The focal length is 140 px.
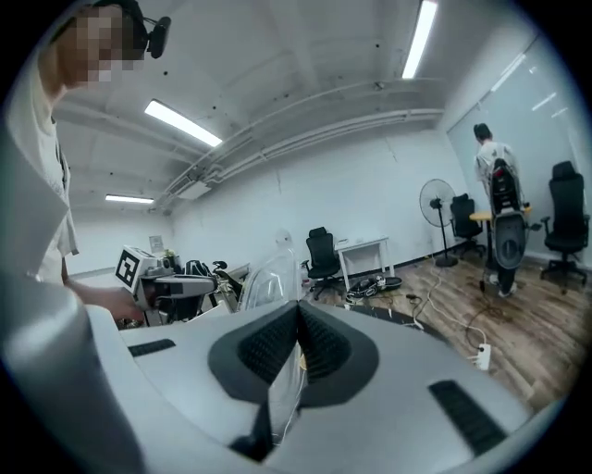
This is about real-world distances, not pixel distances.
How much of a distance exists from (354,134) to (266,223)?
8.792 ft

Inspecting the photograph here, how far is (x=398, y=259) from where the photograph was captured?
7.646 ft

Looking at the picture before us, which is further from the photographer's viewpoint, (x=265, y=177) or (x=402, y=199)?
(x=265, y=177)

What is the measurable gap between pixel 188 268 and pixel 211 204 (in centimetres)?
272.5

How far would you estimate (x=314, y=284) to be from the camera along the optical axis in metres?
2.627

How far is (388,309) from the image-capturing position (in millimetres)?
467

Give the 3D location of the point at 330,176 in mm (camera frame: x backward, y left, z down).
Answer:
(-2611, -646, -1169)

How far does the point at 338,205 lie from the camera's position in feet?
8.544

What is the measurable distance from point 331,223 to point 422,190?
5.613ft

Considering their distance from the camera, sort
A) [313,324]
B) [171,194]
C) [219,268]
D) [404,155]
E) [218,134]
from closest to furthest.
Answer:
1. [313,324]
2. [219,268]
3. [404,155]
4. [218,134]
5. [171,194]

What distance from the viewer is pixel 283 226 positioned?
2.920m

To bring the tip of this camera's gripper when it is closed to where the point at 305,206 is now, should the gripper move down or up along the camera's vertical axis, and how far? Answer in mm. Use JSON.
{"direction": "up", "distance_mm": 627}

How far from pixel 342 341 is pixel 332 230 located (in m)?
2.677

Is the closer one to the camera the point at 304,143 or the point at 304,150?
the point at 304,143

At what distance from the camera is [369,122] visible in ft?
6.227

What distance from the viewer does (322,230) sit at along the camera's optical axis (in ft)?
8.465

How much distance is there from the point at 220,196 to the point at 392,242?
162.80 inches

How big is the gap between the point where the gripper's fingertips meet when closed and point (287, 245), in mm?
2651

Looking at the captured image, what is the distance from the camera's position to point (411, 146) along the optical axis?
2084mm

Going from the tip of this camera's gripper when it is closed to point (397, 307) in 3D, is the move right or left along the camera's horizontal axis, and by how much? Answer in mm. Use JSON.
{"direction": "right", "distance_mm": 1160}

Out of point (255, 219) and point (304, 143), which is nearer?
point (304, 143)

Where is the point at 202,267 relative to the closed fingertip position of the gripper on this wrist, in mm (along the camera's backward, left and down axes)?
(-1338, 1125, 321)

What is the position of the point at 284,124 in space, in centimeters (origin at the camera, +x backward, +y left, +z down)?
(-241.2, 27.7, -226.3)

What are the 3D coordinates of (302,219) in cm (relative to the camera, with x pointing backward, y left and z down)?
(-280.3, -9.9, -31.4)

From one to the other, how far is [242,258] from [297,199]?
190.3 centimetres

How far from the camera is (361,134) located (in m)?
2.388

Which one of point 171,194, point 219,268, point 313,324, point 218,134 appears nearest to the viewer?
point 313,324
